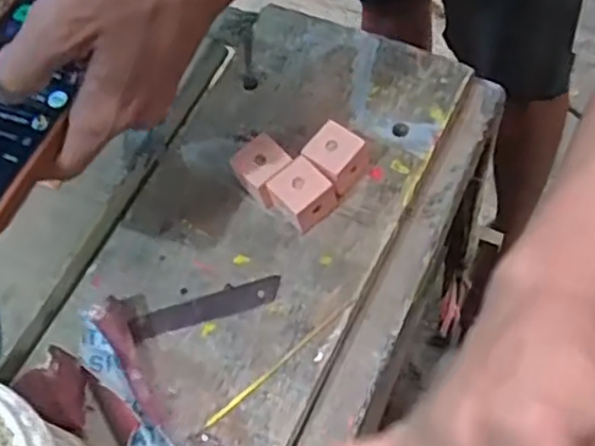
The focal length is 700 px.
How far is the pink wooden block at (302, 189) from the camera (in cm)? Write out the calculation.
Edges: (278, 170), (325, 217)
True size ≈ 4.4 cm
Size in the image = √((325 - 278)² + (217 - 170)²) = 66 px
Distance = focal length × true size / size in the image = 700 × 4.4 / 66 = 46.7 cm
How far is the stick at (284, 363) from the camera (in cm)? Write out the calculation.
Edges: (203, 428), (353, 303)
True size ≈ 11.8 cm
Size in the image = √((353 - 203)² + (428 - 303)²) = 195 px
Distance = focal length × true size / size in the image = 700 × 11.8 / 195 = 42.4 cm
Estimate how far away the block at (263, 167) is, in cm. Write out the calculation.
Edges: (281, 146), (243, 189)
True size ≈ 3.8 cm
Size in the image = √((281 - 243)² + (189 - 146)²) = 57 px
Distance = focal length × true size / size in the image = 700 × 3.8 / 57 = 46.7 cm
